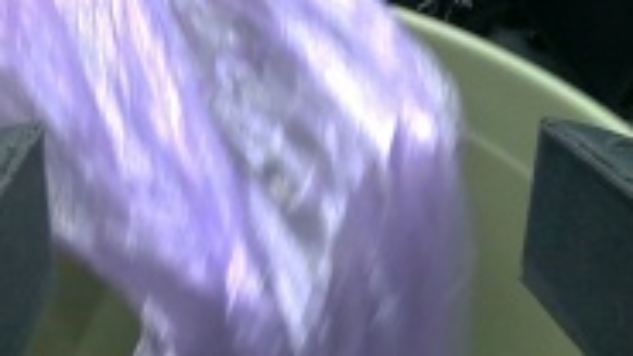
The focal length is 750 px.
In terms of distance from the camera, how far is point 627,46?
1.740m

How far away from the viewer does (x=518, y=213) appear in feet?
0.883

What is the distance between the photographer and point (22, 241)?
85 millimetres

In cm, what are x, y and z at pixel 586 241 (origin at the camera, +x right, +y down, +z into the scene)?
(3.2, 0.7, 9.5)

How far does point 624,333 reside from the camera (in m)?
0.090

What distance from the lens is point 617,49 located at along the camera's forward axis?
177.2 centimetres

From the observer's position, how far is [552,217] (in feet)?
0.336

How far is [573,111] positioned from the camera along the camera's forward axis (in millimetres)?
254

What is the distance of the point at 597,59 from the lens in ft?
6.039

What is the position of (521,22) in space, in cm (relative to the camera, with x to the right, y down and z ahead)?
(57.1, -44.4, 215.6)

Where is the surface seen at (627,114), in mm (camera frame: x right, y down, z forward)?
(779, -167, 1989)

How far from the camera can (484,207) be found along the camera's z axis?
27.3 centimetres
